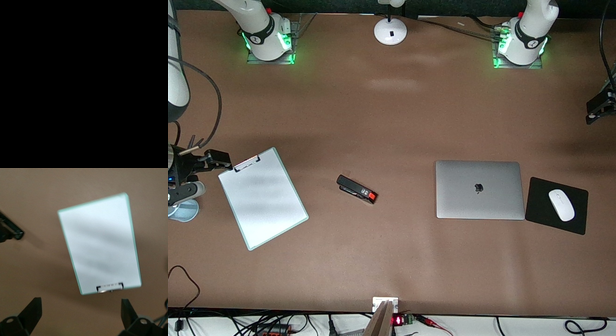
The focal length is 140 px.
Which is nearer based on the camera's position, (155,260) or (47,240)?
(155,260)

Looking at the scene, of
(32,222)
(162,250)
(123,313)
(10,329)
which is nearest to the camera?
(10,329)

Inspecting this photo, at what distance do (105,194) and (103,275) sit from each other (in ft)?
0.868

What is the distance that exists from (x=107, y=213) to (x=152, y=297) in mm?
331

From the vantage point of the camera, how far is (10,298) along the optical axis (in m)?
0.568

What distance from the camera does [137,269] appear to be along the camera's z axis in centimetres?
44.4

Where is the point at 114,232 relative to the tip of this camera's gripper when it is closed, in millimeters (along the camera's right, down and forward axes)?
(98, -121, 264)

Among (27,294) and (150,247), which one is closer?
(150,247)

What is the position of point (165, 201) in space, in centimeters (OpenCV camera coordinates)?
(23.8, -14.8, 38.1)

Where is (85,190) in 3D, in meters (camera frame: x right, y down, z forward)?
(0.004, -0.187, 0.412)

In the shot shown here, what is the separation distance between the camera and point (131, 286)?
0.464m

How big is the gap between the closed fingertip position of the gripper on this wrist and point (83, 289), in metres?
0.342

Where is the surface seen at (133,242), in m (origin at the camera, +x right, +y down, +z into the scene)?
(0.160, -0.031, 0.425)

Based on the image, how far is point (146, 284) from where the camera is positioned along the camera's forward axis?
455 millimetres

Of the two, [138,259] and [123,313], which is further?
[138,259]

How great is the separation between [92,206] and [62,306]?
388mm

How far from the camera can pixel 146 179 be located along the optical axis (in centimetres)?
37.5

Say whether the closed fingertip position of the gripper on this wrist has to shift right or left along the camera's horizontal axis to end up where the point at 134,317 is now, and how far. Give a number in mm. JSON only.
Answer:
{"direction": "right", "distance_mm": 44}

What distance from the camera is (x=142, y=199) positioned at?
0.390 metres

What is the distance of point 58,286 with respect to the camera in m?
0.514

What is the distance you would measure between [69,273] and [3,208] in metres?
0.316

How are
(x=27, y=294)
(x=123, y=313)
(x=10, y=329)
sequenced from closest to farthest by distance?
(x=10, y=329) → (x=123, y=313) → (x=27, y=294)

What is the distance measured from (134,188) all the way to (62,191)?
218 mm

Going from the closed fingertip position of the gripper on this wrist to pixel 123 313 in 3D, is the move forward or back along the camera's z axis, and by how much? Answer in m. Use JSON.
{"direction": "back", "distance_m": 0.028}

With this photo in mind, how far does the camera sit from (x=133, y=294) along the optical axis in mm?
472

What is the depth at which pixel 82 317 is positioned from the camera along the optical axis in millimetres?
534

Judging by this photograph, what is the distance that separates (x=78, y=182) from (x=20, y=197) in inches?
7.70
